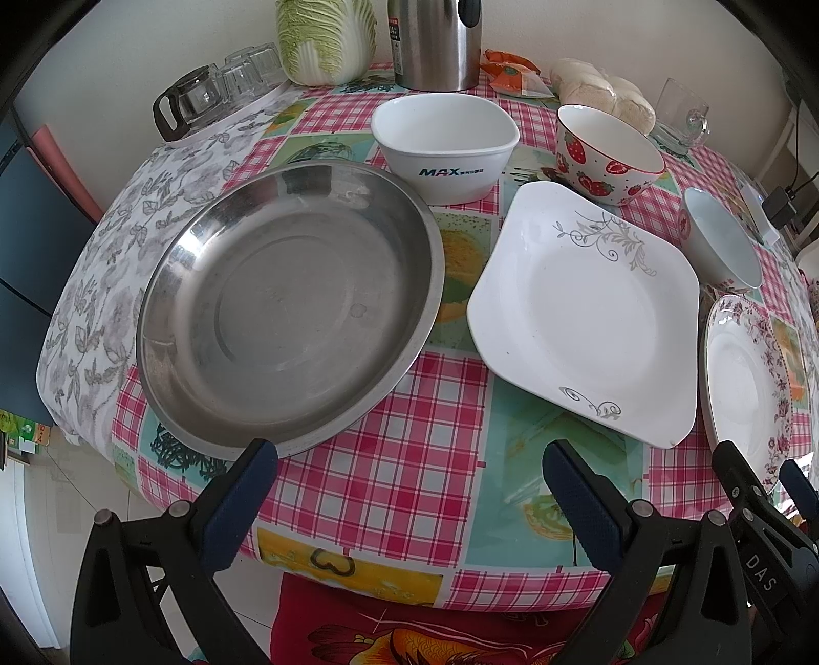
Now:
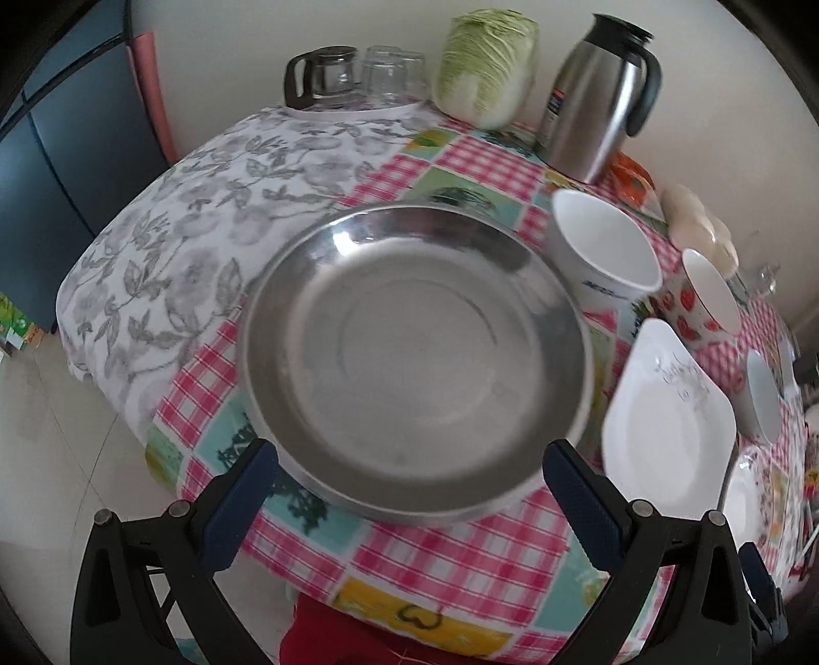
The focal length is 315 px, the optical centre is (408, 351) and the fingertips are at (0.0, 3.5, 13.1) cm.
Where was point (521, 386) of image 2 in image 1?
[380, 300]
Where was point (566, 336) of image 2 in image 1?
[415, 232]
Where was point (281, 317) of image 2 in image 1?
[169, 322]
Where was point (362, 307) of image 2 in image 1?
[230, 285]
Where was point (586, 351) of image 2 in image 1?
[432, 238]
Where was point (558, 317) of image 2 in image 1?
[403, 219]
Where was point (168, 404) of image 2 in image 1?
[116, 423]
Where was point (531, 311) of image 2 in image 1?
[380, 224]
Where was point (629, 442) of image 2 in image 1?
[537, 324]
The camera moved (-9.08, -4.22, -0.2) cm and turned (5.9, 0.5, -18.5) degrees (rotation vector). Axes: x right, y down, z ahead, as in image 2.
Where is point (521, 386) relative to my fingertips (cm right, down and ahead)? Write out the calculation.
In image 1: (380, 300)
Lens distortion: small
Corrected for the turn = (380, 300) rotated by (-5.9, -0.5, 18.5) degrees = (390, 326)
Shift in x = 390 - 521 = -131 px
Pixels from centre = 390 - 408 = -18 px
Depth = (focal length * move right - pixels from centre * move ahead) / shift = (315 * (-9.08) - (-18) * (-0.2)) / (-131) = (-2860.2 - 3.6) / (-131) = -2863.8 / (-131) = 21.9 cm
Right of the camera ≈ 8.3 cm
Down from the camera ≈ 2.6 cm
Offset = (right, down, depth) - fingertips = (8.3, 2.6, 21.9) - (0.0, 3.5, 13.1) = (8.3, -0.9, 8.8) cm
Is that point where the fingertips would close? no
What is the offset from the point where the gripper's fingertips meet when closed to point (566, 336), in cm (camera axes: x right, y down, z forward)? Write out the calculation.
In image 1: (415, 232)
Lens distortion: too large to triangulate
Depth by eye ≈ 20.6 cm
Right of the camera ≈ 11.4 cm
Down from the camera ≈ -1.1 cm
Offset = (right, down, depth) - fingertips = (11.4, -1.1, 20.6) - (0.0, 3.5, 13.1) = (11.4, -4.6, 7.5) cm
Is that point where the fingertips would close? no
